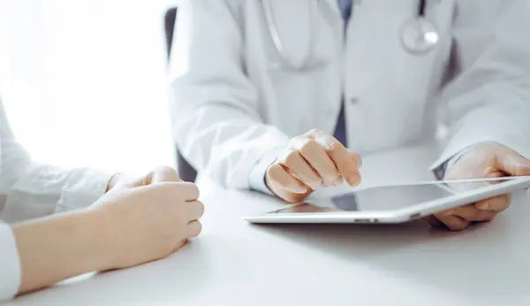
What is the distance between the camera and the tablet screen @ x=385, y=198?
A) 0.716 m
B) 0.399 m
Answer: A
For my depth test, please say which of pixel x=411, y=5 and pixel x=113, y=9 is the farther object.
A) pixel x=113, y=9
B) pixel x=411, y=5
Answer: A
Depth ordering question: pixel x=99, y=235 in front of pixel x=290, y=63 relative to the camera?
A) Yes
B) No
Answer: A
